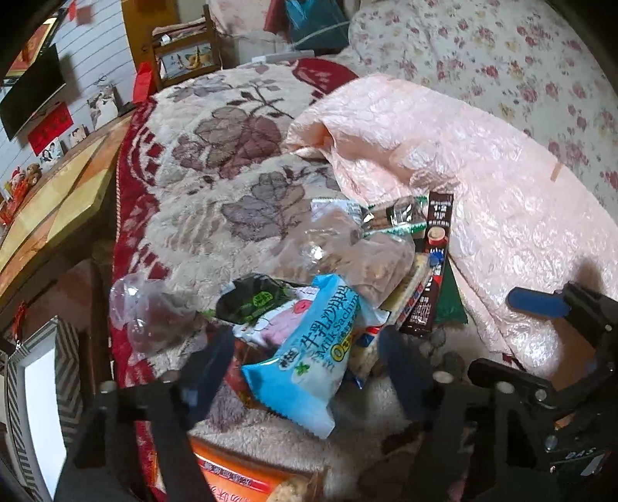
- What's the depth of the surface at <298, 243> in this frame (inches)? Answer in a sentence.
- The range from the camera to the surface at <298, 243> is 7 in.
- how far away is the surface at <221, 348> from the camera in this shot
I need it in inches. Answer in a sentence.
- The estimated depth of the surface at <221, 348> from the camera is 4 in.
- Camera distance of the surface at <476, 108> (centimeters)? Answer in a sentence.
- Measured from the camera, the surface at <476, 108> is 21 cm away.
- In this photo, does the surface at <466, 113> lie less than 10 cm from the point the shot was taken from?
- no
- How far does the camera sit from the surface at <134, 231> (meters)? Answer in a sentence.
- The surface at <134, 231> lies at roughly 0.26 m from the camera.
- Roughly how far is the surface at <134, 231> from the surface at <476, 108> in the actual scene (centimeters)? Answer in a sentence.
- Measured point to point, the surface at <134, 231> and the surface at <476, 108> are 51 cm apart.
